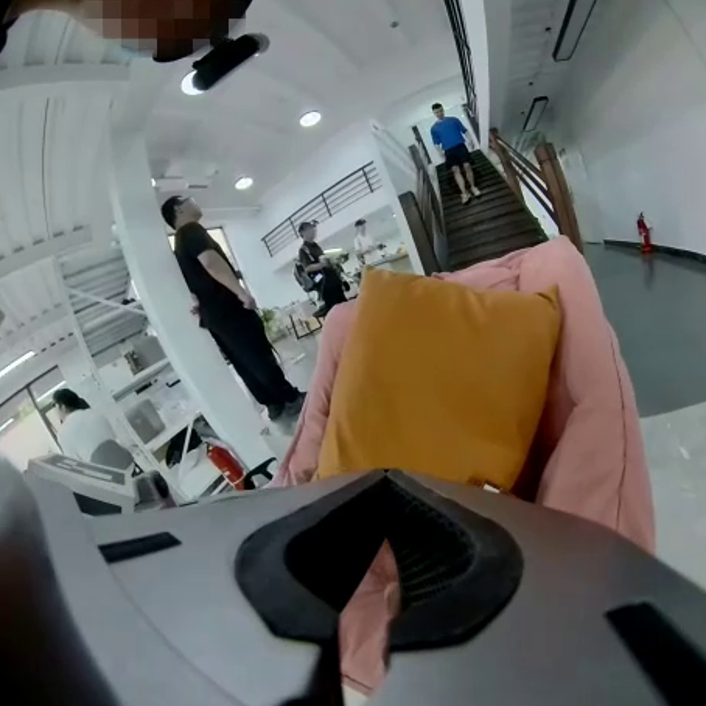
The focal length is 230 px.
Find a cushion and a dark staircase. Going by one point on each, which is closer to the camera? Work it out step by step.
Cushion: pixel (443, 367), depth ~ 34.5 cm
Dark staircase: pixel (493, 226), depth ~ 273.9 cm
Depths: 34.5 < 273.9
Closer: cushion
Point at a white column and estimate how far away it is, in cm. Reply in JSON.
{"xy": [199, 364], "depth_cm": 117.5}
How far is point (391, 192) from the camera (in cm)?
207.1
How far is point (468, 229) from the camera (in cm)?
294.4
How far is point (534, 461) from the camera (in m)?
0.343
